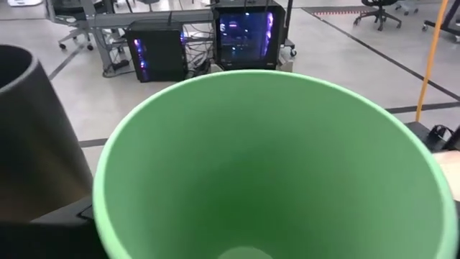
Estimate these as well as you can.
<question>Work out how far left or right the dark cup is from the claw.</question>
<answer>8.1 centimetres left</answer>
